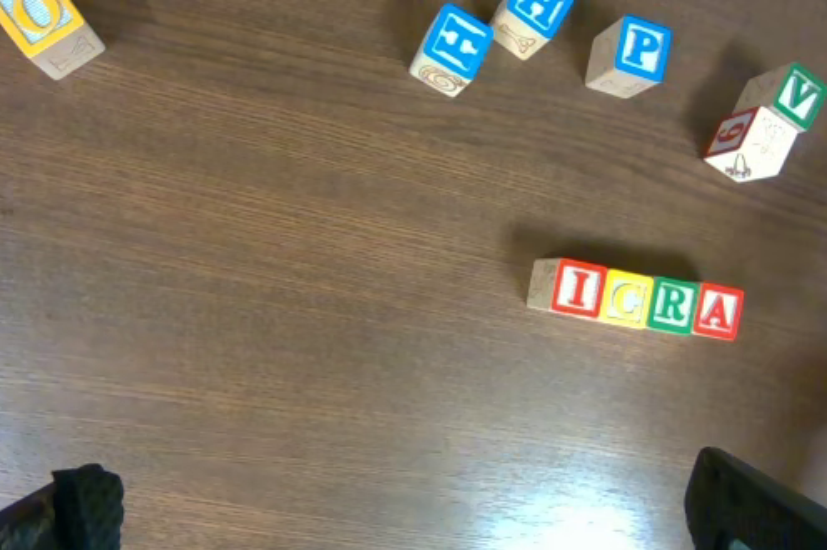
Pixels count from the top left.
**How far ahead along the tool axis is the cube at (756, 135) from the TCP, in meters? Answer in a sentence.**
The remaining forward travel before the fingers are even with the cube at (756, 135) is 0.253 meters.

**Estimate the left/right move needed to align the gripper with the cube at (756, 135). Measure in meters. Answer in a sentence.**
The left/right displacement of the cube at (756, 135) relative to the tool tip is 0.215 meters right.

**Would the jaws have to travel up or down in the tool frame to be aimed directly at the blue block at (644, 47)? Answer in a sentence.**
In the end effector's frame, the vertical direction toward the blue block at (644, 47) is up.

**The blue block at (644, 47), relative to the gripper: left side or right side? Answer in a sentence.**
In this image, the blue block at (644, 47) sits on the gripper's right.

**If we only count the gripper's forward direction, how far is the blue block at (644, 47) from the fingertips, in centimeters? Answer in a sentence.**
The remaining forward travel before the fingers are even with the blue block at (644, 47) is 25.8 centimeters.

